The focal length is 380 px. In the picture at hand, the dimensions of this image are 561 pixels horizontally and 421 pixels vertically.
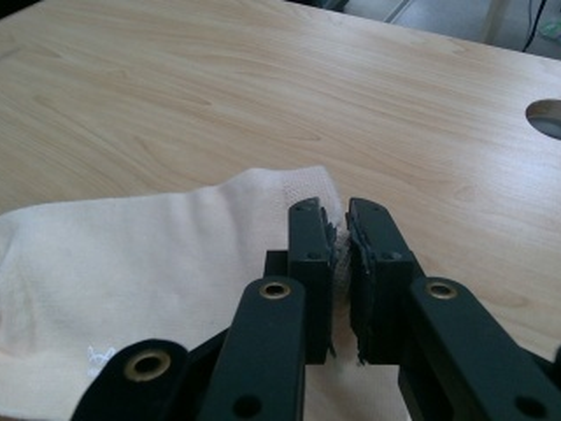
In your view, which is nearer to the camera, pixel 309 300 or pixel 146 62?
pixel 309 300

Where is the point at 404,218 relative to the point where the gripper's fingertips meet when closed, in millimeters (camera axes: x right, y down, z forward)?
(57, -4, 109)

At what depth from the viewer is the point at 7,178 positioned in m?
0.273

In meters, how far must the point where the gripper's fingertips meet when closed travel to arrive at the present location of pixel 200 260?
0.050

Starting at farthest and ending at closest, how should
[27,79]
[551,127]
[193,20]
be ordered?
[193,20] > [27,79] > [551,127]

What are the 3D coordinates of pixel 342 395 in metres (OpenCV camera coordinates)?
(0.028, 0.081, 0.165)

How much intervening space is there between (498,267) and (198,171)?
19.1 centimetres

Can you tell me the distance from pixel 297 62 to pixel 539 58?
20.7cm

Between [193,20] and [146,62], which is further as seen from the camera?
[193,20]

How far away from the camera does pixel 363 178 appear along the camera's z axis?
0.799 feet

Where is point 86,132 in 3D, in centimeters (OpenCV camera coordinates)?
(-14.6, -5.9, 29.7)

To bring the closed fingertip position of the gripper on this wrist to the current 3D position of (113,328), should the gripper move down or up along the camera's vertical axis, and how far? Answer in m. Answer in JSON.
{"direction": "down", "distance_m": 0.031}

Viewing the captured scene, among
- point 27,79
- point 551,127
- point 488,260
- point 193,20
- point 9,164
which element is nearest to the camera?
point 488,260

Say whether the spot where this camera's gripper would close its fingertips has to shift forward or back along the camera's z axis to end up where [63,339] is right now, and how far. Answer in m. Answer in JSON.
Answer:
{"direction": "forward", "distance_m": 0.019}

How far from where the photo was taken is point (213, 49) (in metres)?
0.360

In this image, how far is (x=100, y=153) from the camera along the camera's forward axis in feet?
0.919

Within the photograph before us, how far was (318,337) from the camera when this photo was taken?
78 mm

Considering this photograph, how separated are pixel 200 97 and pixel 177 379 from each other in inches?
11.40

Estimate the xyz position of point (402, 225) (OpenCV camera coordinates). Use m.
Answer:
(0.071, 0.009, 0.218)

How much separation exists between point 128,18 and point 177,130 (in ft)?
0.692

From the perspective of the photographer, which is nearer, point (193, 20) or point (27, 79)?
point (27, 79)

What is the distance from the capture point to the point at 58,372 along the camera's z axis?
0.410ft

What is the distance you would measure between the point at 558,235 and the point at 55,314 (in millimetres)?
243

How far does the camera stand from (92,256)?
0.143 metres

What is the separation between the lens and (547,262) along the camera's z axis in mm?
194

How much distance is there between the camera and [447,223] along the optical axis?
0.215 m

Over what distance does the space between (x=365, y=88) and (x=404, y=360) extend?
0.872ft
